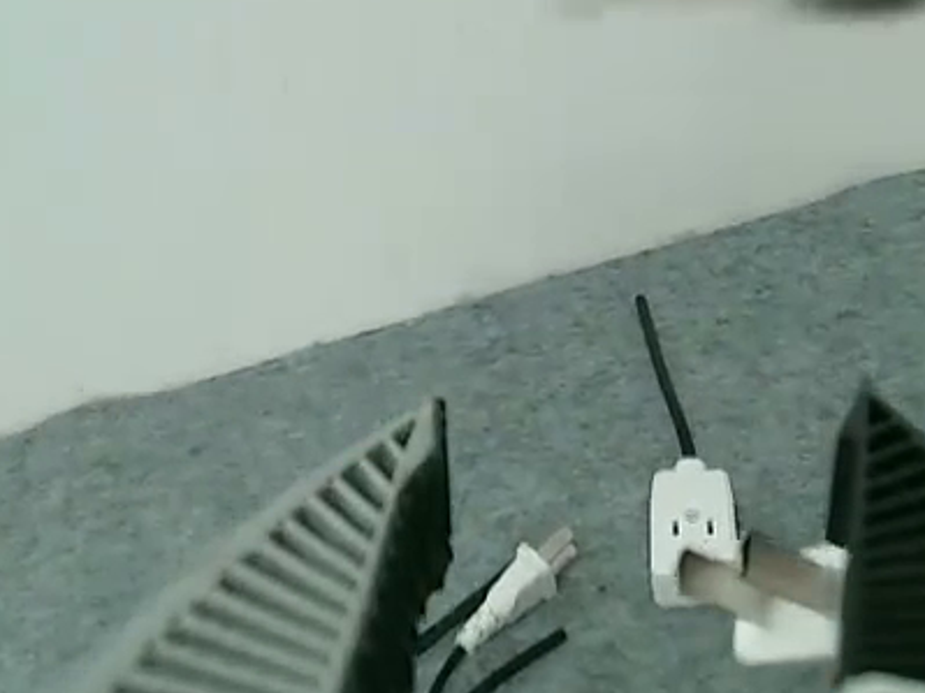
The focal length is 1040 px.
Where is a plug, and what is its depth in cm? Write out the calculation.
Location: (527, 580)
Endpoints: (488, 639), (566, 529)
Size in pixels = sqrt((566 - 488)**2 + (639 - 529)**2) = 135 px
Actual size ~ 4.5 cm
Depth = focal length * actual size / size in pixels = 1040 * 4.5 / 135 = 34.7 cm
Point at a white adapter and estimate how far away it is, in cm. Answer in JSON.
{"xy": [692, 508], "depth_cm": 37.2}
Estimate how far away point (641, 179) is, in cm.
53.6
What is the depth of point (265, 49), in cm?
44.5
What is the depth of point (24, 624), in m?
0.394
